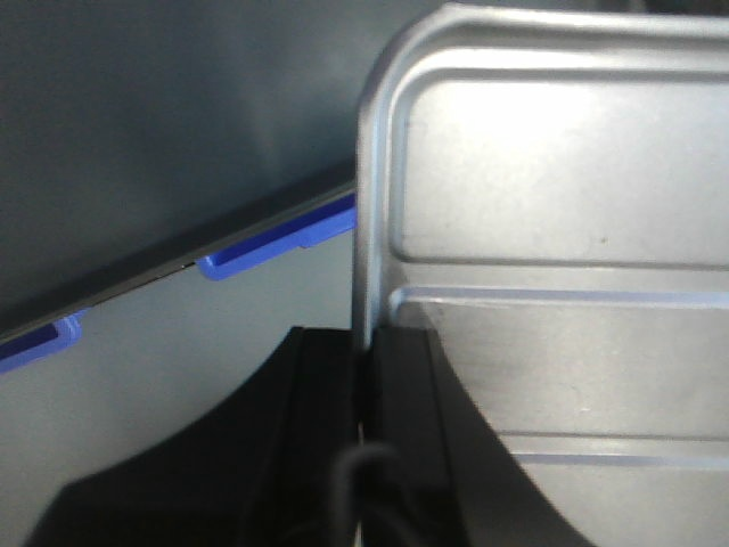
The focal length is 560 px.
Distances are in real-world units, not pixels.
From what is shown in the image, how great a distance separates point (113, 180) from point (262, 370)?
214 millimetres

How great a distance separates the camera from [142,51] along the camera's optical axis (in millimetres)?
273

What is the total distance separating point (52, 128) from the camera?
27.1cm

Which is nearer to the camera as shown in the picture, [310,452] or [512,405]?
[310,452]

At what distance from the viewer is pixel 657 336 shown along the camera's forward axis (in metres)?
0.129

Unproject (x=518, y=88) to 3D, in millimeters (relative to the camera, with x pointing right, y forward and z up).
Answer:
(31, 104, 30)

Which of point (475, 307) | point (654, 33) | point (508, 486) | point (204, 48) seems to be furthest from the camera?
point (204, 48)

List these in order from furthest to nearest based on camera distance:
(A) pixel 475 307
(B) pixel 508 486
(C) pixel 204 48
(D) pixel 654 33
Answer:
(C) pixel 204 48
(A) pixel 475 307
(D) pixel 654 33
(B) pixel 508 486

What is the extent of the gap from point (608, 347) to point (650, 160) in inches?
1.80

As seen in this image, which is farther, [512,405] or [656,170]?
[512,405]

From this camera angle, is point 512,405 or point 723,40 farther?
point 512,405

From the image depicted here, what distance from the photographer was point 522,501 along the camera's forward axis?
64 mm

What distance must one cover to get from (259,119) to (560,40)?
0.202m

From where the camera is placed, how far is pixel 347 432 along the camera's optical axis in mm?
83

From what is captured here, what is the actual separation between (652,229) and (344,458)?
0.258ft

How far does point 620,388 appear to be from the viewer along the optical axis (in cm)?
13.7

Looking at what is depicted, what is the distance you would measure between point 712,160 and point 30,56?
0.280m

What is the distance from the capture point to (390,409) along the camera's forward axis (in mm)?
84

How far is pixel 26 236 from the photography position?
0.253 meters

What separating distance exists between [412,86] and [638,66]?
0.040 meters

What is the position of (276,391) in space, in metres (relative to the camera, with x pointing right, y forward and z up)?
(-0.012, 0.089, -0.023)

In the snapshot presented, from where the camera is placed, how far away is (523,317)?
12.4 cm

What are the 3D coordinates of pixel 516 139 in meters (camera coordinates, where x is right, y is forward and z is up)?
(0.032, 0.108, 0.021)
